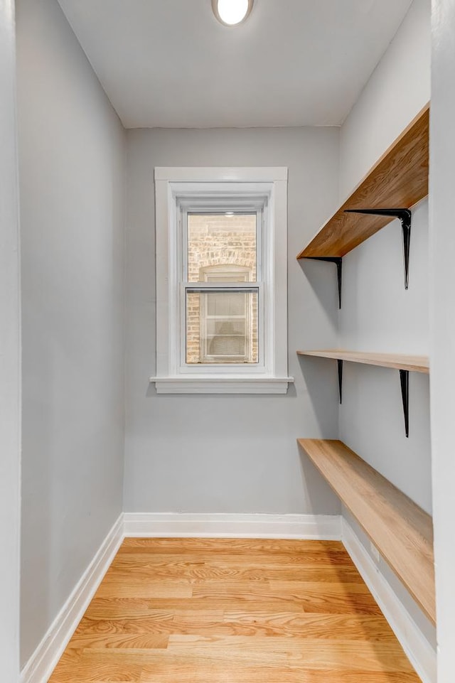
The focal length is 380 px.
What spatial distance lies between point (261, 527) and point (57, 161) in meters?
2.11

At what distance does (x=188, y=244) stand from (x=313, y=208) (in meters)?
0.79

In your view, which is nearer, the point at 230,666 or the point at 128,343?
the point at 230,666

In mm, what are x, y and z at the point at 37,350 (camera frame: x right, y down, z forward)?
(-630, 28, 1268)

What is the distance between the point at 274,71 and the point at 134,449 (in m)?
2.11

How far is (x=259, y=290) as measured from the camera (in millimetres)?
2398

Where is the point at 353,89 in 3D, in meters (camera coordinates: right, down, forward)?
(0.63, -1.26, 1.91)

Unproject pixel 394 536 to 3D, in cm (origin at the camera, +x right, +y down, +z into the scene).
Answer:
(51, 60, 118)

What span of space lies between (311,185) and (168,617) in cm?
230

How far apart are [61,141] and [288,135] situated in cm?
135

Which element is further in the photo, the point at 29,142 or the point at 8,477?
the point at 29,142

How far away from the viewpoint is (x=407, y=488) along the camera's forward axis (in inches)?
57.2

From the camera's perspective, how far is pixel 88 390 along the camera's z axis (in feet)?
5.58

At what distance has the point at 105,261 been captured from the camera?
192 cm

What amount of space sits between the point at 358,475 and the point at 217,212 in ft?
5.63

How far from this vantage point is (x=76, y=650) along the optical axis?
141 centimetres

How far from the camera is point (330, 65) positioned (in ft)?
5.74

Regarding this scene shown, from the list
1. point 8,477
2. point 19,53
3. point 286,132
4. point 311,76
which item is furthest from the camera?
point 286,132

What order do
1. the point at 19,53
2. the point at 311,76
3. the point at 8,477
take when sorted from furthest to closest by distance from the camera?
the point at 311,76, the point at 19,53, the point at 8,477

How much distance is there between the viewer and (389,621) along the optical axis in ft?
5.07

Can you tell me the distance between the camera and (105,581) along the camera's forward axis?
1.83 metres

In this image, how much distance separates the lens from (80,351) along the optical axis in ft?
5.30

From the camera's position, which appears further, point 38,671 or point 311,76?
point 311,76
